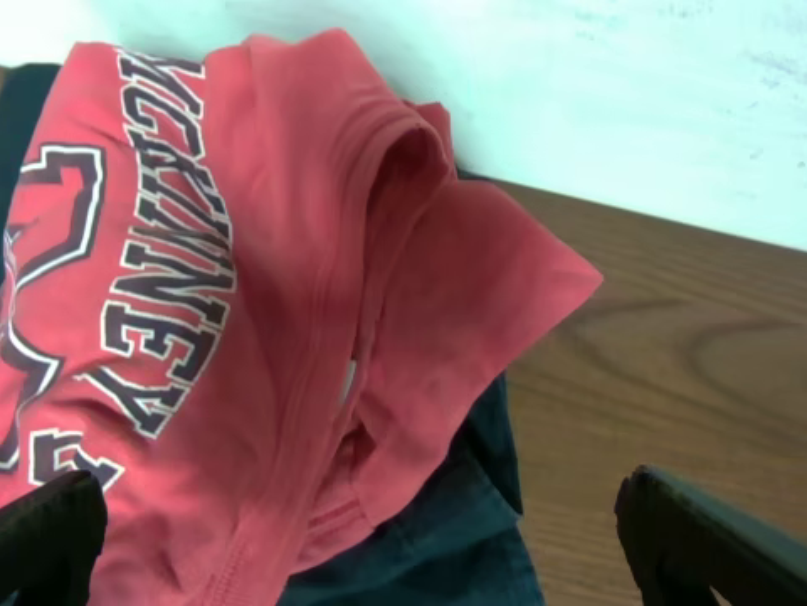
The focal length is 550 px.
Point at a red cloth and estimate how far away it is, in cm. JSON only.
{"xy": [256, 249], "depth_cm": 22.7}
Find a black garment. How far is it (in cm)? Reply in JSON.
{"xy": [444, 556], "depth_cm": 21.1}
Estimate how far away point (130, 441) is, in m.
0.19
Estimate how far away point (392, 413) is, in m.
0.21
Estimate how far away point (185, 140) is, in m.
0.23
